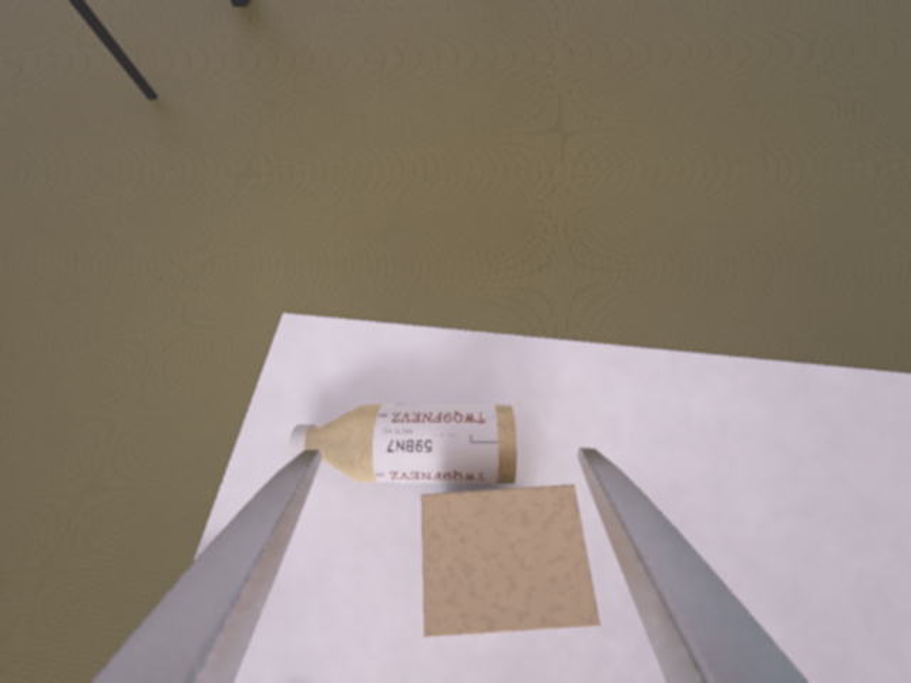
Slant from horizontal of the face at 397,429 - 11°
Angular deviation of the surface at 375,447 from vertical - 75°
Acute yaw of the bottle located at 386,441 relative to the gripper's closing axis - 1°
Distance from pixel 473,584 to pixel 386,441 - 5.8 in
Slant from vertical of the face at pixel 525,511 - 90°
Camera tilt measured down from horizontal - 66°
